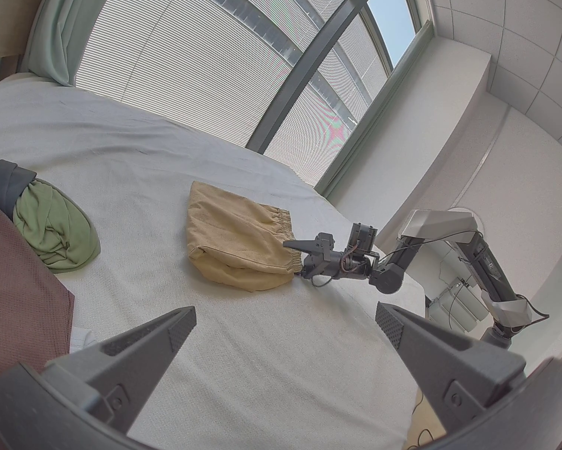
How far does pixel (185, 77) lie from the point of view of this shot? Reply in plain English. 854 millimetres.
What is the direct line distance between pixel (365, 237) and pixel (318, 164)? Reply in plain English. 1775 millimetres
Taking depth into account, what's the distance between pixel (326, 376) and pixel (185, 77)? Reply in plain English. It's about 1379 millimetres.
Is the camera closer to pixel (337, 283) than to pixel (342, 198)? Yes
